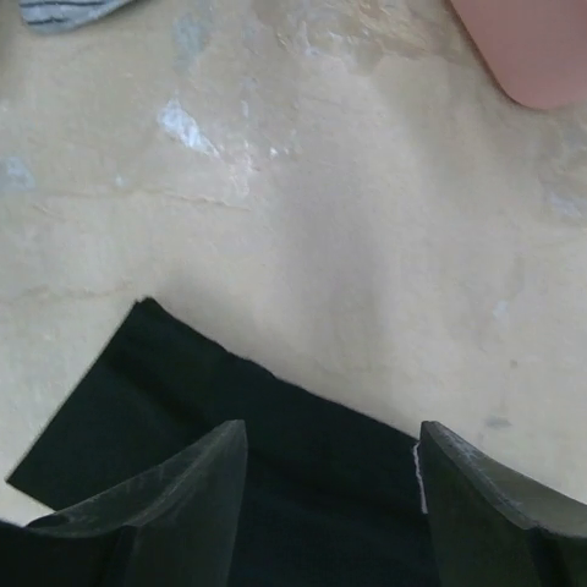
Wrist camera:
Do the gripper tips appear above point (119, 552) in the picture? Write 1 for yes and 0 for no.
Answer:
1.
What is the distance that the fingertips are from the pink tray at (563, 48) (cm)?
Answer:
About 15.3 cm.
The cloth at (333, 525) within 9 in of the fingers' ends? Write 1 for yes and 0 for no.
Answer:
1
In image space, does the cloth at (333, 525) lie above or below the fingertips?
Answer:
Below.
